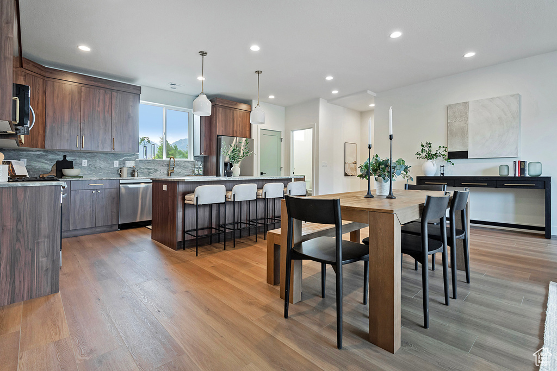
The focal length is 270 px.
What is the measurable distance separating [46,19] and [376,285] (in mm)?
4311

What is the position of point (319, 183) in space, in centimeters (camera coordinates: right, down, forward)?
(97, -5, 647)

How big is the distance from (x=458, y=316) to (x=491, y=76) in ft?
14.8

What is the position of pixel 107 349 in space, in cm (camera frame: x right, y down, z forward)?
(-91, 87, 143)

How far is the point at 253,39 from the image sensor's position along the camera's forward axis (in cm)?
355

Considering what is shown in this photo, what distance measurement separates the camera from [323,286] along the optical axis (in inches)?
80.3

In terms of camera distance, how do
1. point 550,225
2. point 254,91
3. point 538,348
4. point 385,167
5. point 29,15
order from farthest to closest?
1. point 254,91
2. point 550,225
3. point 29,15
4. point 385,167
5. point 538,348

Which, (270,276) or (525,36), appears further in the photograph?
(525,36)

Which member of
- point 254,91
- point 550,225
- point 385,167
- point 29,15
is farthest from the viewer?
point 254,91

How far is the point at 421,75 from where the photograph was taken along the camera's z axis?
16.2ft

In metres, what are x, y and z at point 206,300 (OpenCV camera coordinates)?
(-0.53, 0.85, 1.99)

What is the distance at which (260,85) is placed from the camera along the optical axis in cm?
543

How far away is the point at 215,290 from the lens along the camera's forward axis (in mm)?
2178

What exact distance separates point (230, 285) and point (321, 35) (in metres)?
3.15

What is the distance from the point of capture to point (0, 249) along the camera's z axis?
188 cm

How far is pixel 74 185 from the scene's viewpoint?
411cm

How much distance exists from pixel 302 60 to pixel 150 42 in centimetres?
216

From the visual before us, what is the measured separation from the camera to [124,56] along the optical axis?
404 cm

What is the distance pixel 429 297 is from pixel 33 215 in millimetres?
3041

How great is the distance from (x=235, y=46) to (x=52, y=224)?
3.00 m

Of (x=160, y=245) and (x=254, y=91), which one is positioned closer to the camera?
(x=160, y=245)

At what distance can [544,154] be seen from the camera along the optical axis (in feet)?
13.3
